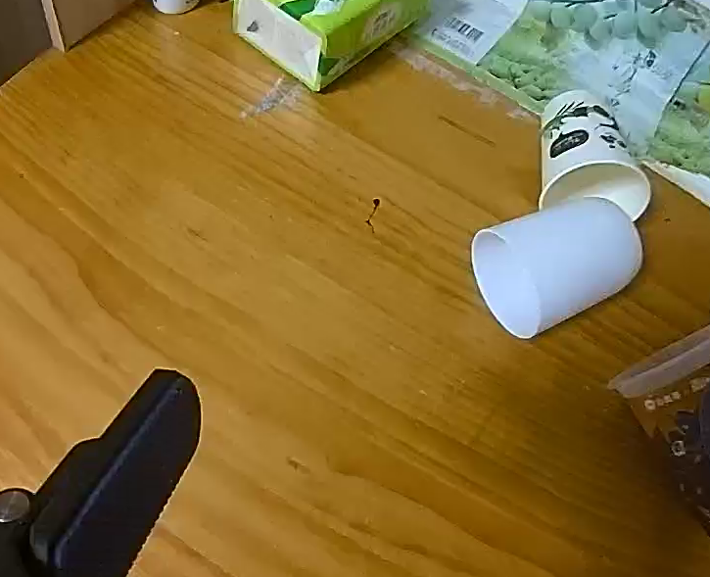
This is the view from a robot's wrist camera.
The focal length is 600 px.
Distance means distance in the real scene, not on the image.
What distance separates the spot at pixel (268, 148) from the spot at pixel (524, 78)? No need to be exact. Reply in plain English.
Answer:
Roughly 210 mm in a straight line.
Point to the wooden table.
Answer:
(248, 234)
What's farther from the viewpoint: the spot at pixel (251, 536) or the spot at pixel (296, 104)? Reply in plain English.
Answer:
the spot at pixel (296, 104)
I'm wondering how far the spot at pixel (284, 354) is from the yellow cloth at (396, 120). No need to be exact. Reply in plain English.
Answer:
I don't see a yellow cloth.
